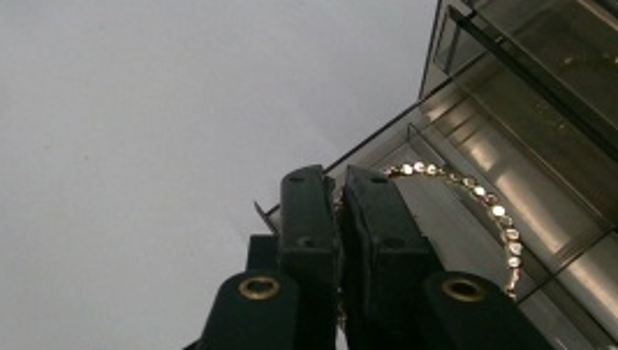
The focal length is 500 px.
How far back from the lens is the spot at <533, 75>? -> 0.140 metres.
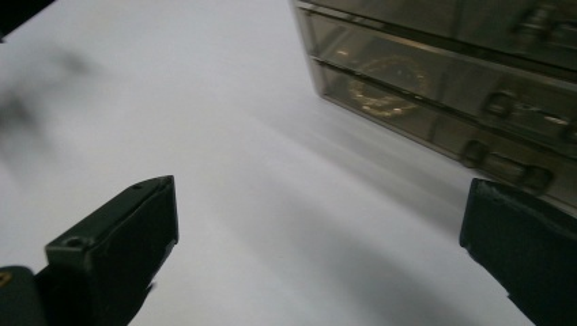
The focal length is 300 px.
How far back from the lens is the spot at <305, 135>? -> 0.193 metres.
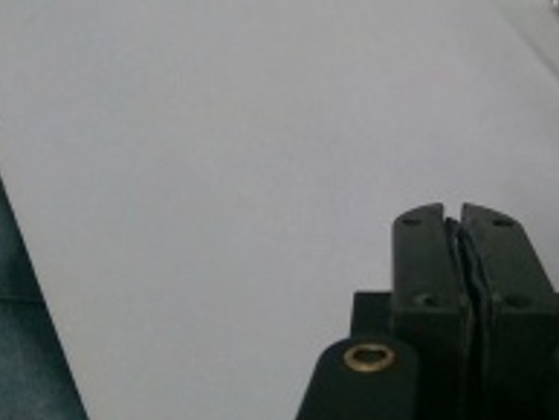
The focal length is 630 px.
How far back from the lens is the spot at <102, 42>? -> 0.243 metres.
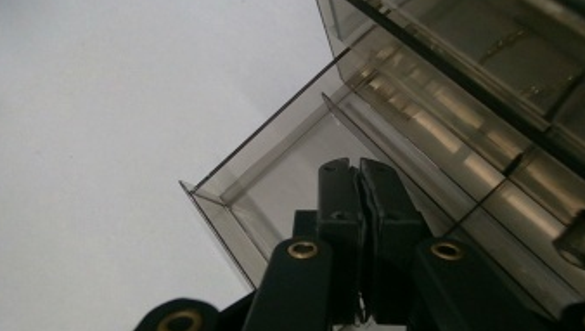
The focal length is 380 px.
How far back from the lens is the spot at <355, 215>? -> 0.078 metres.
